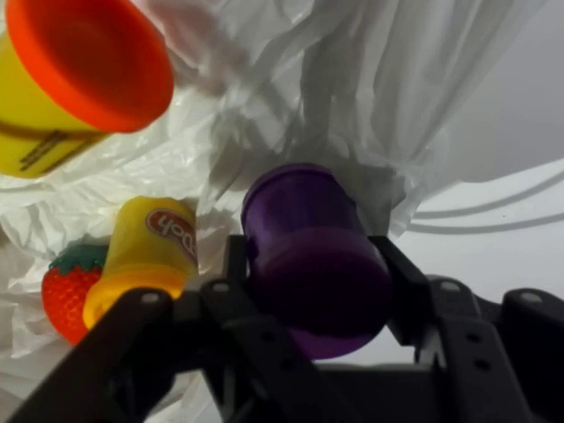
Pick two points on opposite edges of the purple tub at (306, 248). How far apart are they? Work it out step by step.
Physical size ≈ 6.5 cm
Edge pixels: (264, 175), (355, 350)
Apparent size = √((355 - 264)² + (350 - 175)²) = 197 px
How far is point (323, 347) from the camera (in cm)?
13.9
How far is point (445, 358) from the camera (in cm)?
9.0
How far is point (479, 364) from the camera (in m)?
0.088
